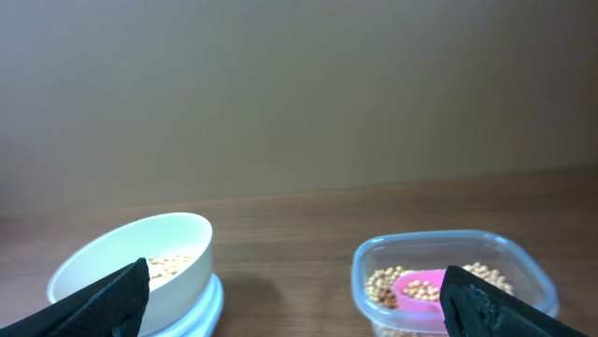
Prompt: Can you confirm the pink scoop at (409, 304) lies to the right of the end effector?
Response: Yep.

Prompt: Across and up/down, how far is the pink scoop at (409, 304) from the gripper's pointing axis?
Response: You'd move 9.7 centimetres right and 14.2 centimetres down.

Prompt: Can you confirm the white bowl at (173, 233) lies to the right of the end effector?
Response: Nope.

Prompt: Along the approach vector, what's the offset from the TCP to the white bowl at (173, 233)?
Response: 26.3 centimetres ahead.

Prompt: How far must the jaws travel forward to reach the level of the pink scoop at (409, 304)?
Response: Roughly 11.5 centimetres.

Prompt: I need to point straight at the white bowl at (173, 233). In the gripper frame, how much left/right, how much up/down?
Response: Go 16.8 centimetres left and 18.0 centimetres down.

